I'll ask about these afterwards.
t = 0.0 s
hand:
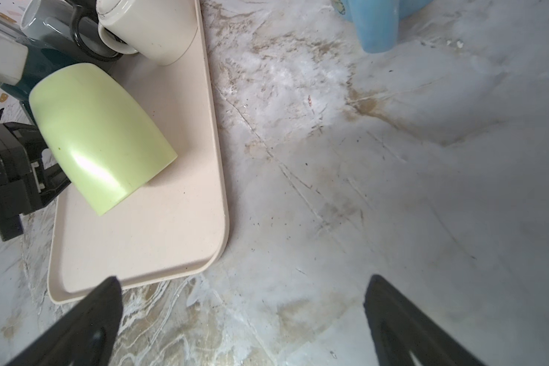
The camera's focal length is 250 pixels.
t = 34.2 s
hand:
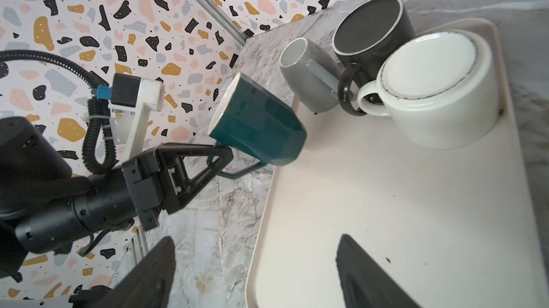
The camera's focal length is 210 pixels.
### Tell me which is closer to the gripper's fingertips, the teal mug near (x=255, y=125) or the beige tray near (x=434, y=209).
The teal mug

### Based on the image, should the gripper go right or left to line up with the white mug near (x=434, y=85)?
Right

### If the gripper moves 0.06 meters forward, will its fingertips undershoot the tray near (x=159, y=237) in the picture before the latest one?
Yes

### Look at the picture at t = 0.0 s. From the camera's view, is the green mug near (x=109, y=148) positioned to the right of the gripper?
No

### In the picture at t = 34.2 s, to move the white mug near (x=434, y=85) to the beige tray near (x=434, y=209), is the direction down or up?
Down

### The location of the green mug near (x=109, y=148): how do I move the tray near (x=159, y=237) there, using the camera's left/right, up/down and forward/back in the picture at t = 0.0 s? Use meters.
0.021 meters left, then 0.083 meters up, then 0.052 meters back

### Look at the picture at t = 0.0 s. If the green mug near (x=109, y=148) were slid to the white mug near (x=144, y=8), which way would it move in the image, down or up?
Up

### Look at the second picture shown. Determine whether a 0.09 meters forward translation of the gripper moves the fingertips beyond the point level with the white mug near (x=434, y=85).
No

